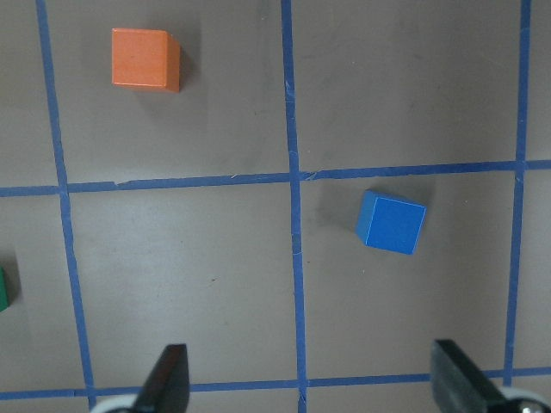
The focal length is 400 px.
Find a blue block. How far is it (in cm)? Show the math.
Pixel: (389, 219)
Endpoints: (359, 215), (419, 230)
Apparent span = √((419 - 359)² + (230 - 215)²) = 62 px
Physical span ≈ 6.2 cm
Distance = focal length · physical span / apparent span = 400 · 6.2 / 62 = 40.0 cm
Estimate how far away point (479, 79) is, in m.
0.403
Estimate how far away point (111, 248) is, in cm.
43.4
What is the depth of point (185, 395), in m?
0.142
